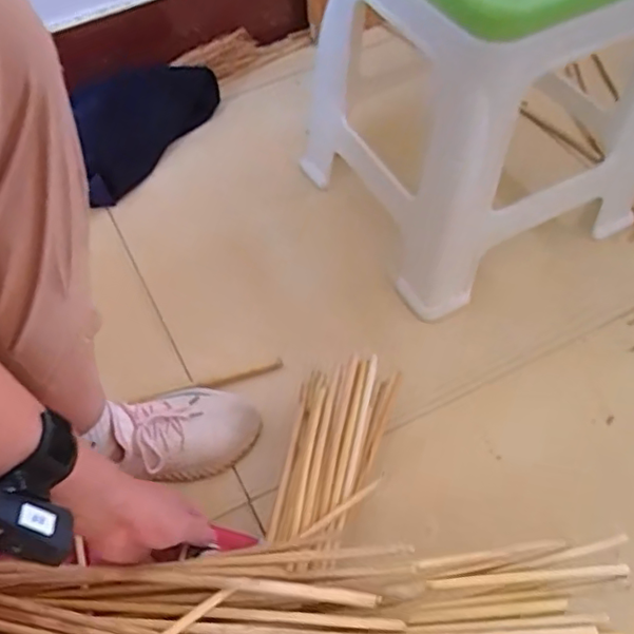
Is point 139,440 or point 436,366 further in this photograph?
point 436,366

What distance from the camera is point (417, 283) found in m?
0.752

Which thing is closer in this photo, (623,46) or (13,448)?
(13,448)

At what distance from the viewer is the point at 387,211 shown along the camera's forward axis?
29.68 inches

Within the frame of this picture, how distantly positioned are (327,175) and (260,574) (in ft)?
1.815

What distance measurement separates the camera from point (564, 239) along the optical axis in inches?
32.90

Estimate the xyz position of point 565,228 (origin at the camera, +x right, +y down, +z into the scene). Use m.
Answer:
(0.322, -0.113, 0.845)

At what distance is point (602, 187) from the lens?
0.714m

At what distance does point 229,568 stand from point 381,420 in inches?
8.34

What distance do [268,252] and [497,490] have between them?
40.5 cm

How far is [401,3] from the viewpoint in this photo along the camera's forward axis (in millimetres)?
591

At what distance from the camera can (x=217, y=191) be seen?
0.903 meters

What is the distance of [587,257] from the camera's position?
796 mm

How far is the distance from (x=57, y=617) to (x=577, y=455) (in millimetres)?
508

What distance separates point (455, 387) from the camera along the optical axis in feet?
2.262

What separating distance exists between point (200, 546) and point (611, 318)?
51.6cm

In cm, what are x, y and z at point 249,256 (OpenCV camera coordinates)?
(-8.9, -7.7, 82.0)

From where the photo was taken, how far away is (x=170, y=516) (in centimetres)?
47.1

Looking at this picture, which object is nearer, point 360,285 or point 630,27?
point 630,27

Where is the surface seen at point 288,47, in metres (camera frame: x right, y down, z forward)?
(-0.050, -0.453, 1.087)

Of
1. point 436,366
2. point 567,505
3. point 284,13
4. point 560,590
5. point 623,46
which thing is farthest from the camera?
point 284,13

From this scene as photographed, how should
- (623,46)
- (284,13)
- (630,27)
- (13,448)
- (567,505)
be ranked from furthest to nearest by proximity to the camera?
(284,13)
(623,46)
(567,505)
(630,27)
(13,448)

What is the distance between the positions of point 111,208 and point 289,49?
0.450 metres
